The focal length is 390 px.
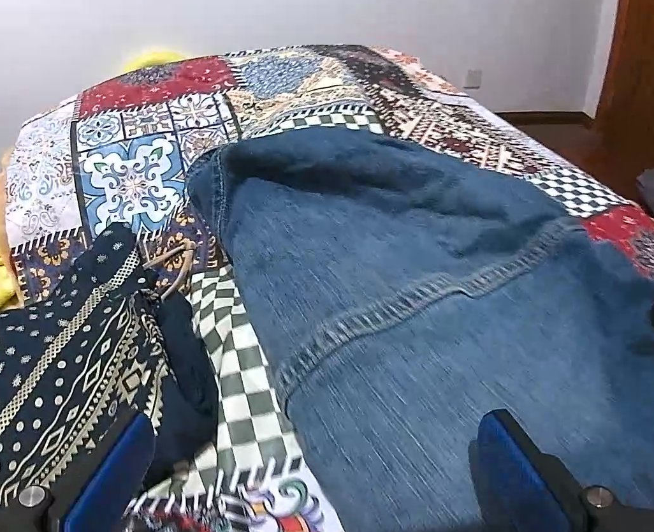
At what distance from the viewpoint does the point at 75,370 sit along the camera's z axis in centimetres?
25.1

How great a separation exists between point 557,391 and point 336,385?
0.10 metres

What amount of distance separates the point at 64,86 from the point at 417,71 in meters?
1.09

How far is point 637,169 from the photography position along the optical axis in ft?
4.80

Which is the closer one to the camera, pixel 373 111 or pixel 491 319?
pixel 491 319

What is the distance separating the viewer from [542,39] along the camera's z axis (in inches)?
54.97

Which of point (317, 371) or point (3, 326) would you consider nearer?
point (317, 371)

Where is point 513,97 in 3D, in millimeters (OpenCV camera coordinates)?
(883, -821, 1600)

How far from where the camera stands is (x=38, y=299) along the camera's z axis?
0.35m

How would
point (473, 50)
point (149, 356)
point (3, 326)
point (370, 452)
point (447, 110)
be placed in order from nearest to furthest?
point (370, 452), point (149, 356), point (3, 326), point (447, 110), point (473, 50)

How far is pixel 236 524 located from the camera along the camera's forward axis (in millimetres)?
167

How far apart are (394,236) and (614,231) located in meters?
0.29

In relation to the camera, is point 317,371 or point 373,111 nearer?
point 317,371

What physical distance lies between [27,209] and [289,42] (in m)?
1.10

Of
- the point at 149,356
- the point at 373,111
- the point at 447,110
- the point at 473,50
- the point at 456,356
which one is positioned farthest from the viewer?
the point at 473,50

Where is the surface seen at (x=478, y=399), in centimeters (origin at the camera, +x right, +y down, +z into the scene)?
(5.7, 4.9, 13.4)

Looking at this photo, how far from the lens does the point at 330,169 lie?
0.700 feet

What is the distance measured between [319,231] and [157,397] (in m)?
0.14

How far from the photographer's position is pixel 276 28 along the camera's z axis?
112.7cm

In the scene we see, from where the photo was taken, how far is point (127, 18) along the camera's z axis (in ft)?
3.03

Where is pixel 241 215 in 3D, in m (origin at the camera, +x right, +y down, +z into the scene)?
(-0.049, -0.029, 0.219)

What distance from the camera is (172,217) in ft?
1.34

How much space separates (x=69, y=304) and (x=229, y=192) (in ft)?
0.70
